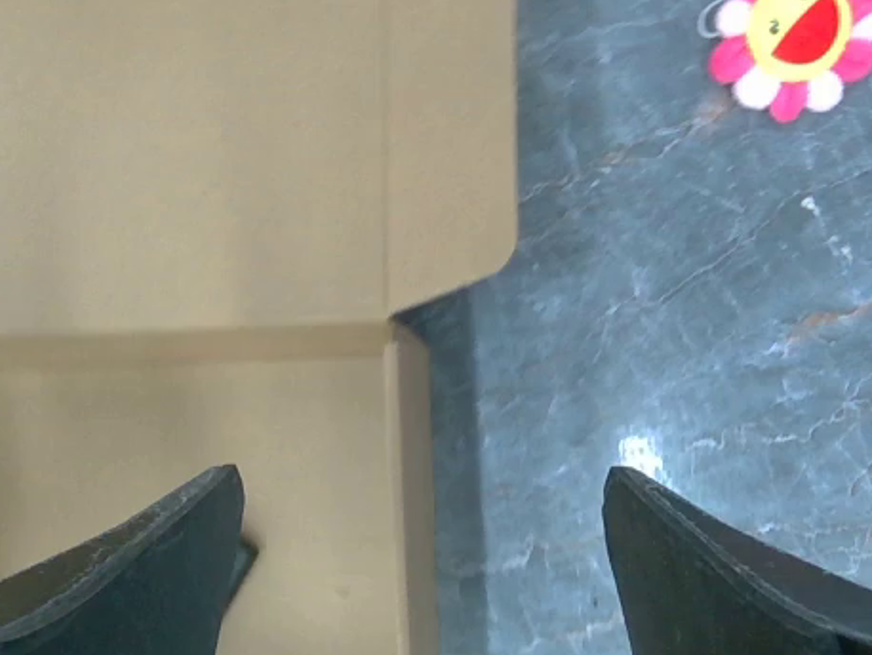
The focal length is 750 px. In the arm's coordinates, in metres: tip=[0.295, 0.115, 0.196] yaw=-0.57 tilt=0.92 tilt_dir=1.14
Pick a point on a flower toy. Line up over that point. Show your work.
Flower toy: at (800, 25)
Going straight down, the gripper lands at: (501, 443)
Error right in the picture ~ 0.123 m
Error up in the picture ~ 0.164 m
Picture right, in the arm's axes = (cos(yaw), sin(yaw)) = (cos(-0.57), sin(-0.57)) = (0.842, -0.540)
Picture up, in the arm's axes = (-sin(yaw), cos(yaw)) = (0.540, 0.842)
Move = error right * picture right + error up * picture up = 0.123 * (0.842, -0.540) + 0.164 * (0.540, 0.842) = (0.192, 0.072) m
New position = tip + move = (0.295, 0.115) + (0.192, 0.072) = (0.487, 0.187) m
Distance to move = sqrt(0.192**2 + 0.072**2) = 0.205 m
Lined up before the move (within 0.02 m)? 0.205 >= 0.02, so no
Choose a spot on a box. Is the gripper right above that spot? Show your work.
Box: at (153, 164)
Going straight down, the gripper lands at: (501, 443)
Error right in the picture ~ -0.130 m
Error up in the picture ~ 0.112 m
Picture right, in the arm's axes = (cos(yaw), sin(yaw)) = (cos(-0.57), sin(-0.57)) = (0.842, -0.540)
Picture up, in the arm's axes = (-sin(yaw), cos(yaw)) = (0.540, 0.842)
Move = error right * picture right + error up * picture up = -0.130 * (0.842, -0.540) + 0.112 * (0.540, 0.842) = (-0.049, 0.165) m
New position = tip + move = (0.295, 0.115) + (-0.049, 0.165) = (0.246, 0.280) m
Distance to move = sqrt((-0.049)**2 + 0.165**2) = 0.172 m
Lined up (within 0.02 m)? 0.172 >= 0.02, so no
